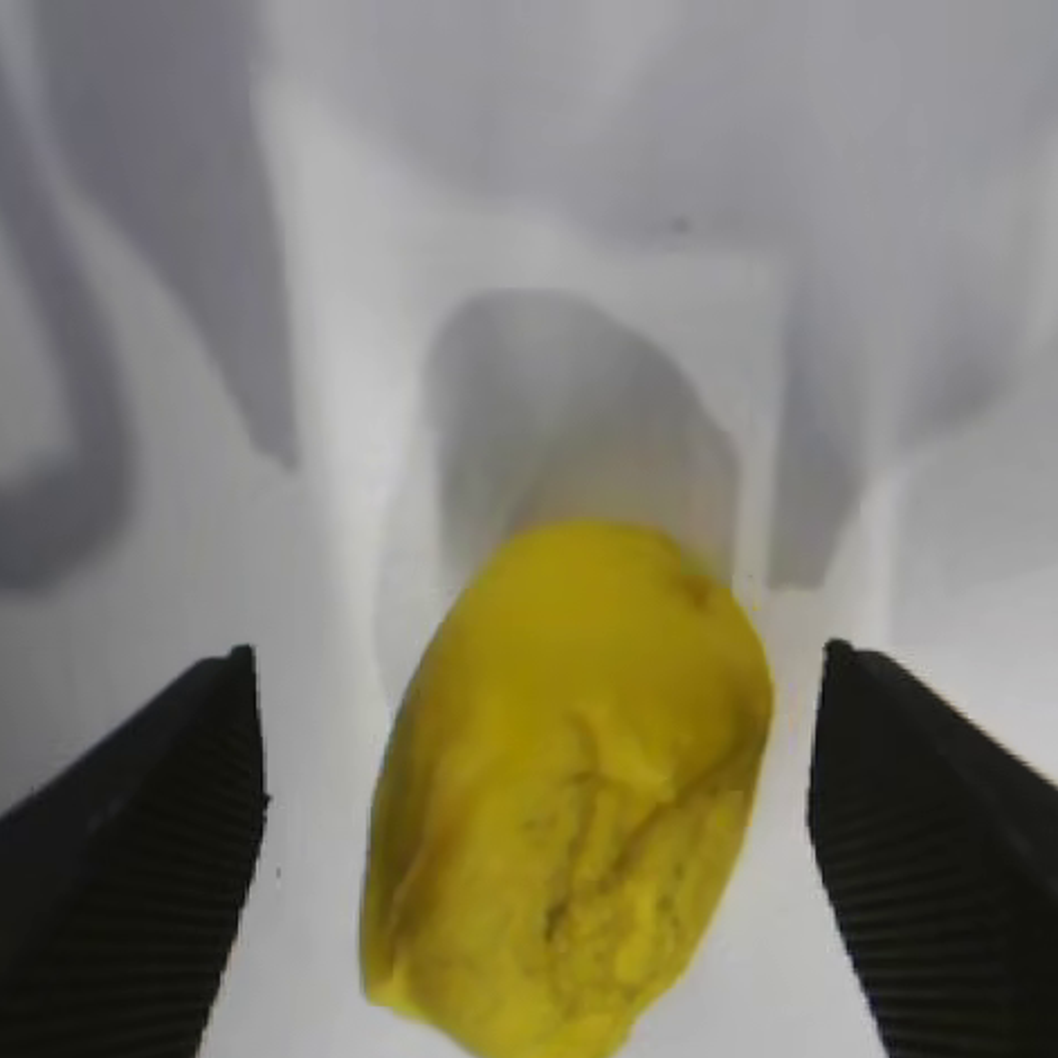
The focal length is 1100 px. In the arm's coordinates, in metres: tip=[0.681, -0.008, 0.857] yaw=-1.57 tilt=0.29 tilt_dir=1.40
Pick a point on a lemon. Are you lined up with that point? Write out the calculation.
Lemon: pixel (571, 785)
Where the gripper would land: (531, 729)
Error right in the picture ≈ 0.006 m
Error up in the picture ≈ -0.002 m
Picture right, in the arm's axes = (cos(yaw), sin(yaw)) = (cos(-1.57), sin(-1.57)) = (0.001, -1.000)
Picture up, in the arm's axes = (-sin(yaw), cos(yaw)) = (1.000, 0.001)
Move = error right · picture right + error up · picture up = 0.006 · (0.001, -1.000) + (-0.002) · (1.000, 0.001) = (-0.002, -0.006) m
New position = tip + move = (0.681, -0.008) + (-0.002, -0.006) = (0.679, -0.014) m
Distance to move = √((-0.002)² + (-0.006)²) = 0.006 m
Lined up (within 0.02 m)? 0.006 < 0.02, so yes
